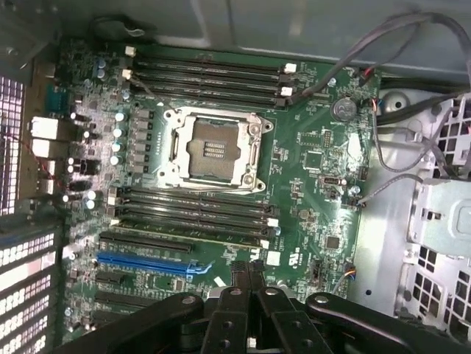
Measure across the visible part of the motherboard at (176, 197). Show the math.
Real size ≈ 27.2 cm
Edges: (67, 190), (360, 210)
Size in pixels = √((360 − 67)² + (210 − 190)²) = 294 px
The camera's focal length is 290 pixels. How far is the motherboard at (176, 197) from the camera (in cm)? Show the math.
Depth = focal length × real size / size in pixels = 290 × 27.2 / 294 = 26.8 cm
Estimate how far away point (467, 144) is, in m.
0.233
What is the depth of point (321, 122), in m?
0.266
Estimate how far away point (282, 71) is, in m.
0.253
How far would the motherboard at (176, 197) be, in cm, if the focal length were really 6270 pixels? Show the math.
Depth = focal length × real size / size in pixels = 6270 × 27.2 / 294 = 580.1 cm
